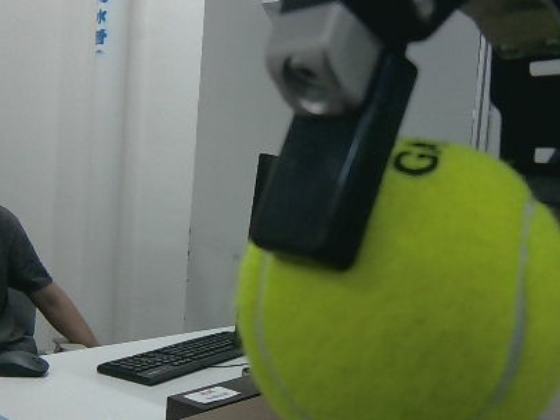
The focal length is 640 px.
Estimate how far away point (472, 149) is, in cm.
13.6
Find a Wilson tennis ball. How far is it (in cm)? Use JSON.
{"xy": [415, 358], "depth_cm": 12.4}
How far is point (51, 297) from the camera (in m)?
1.948
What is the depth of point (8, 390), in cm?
113.7
